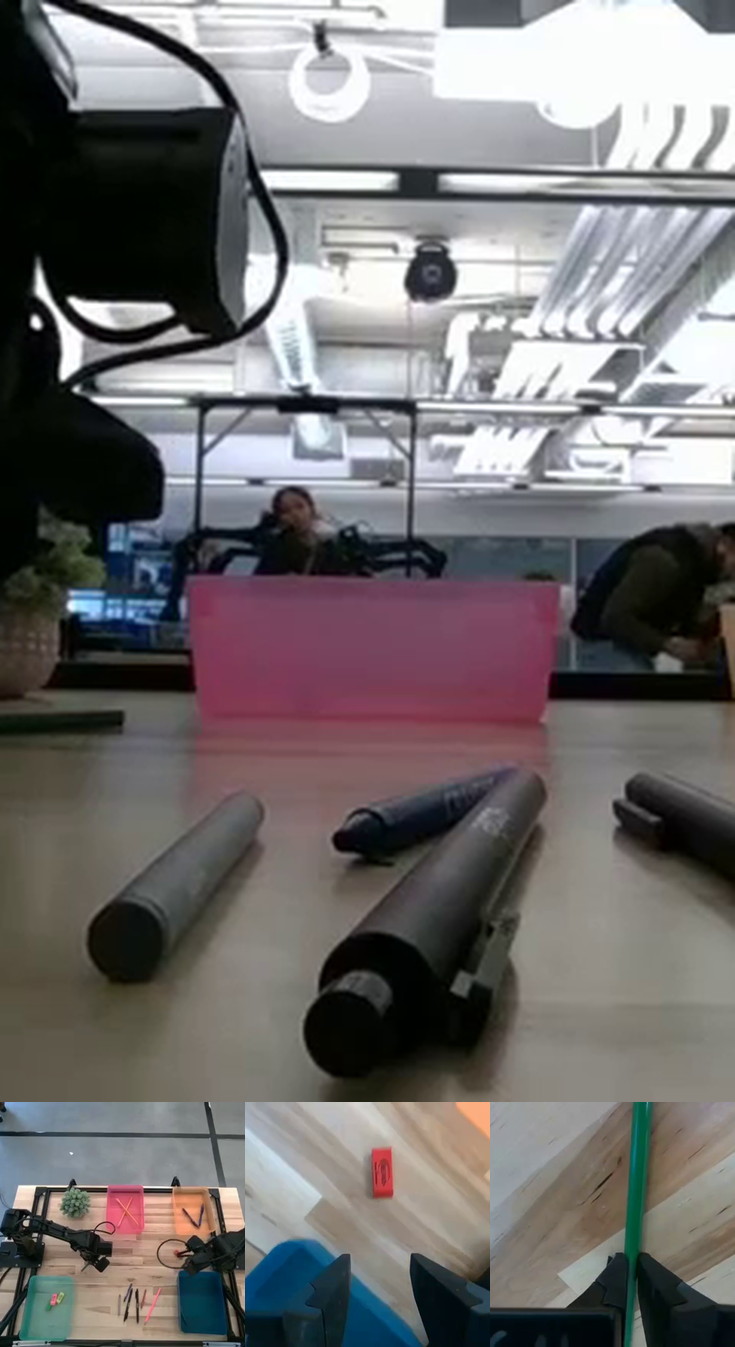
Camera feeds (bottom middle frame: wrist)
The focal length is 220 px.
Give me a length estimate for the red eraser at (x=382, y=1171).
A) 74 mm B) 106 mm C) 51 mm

C

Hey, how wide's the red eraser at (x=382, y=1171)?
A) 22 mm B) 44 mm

A

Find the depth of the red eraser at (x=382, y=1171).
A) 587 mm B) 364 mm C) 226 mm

C

